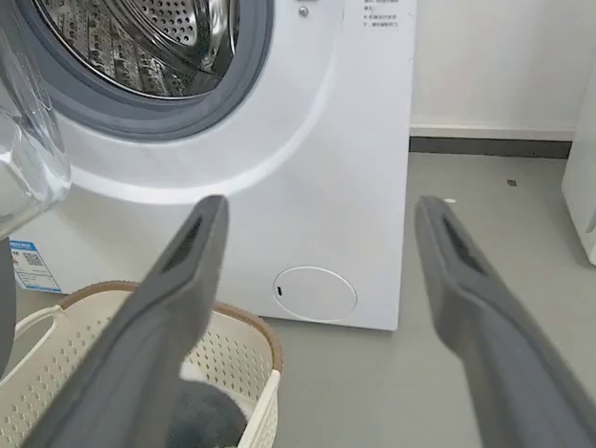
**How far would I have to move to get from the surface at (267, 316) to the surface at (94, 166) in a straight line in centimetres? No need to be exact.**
31

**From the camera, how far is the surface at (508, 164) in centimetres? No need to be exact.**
98

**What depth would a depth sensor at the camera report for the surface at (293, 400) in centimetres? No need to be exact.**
62

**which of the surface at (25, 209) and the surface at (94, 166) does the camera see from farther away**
surface at (94, 166)

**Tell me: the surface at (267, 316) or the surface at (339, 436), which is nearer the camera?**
surface at (339, 436)

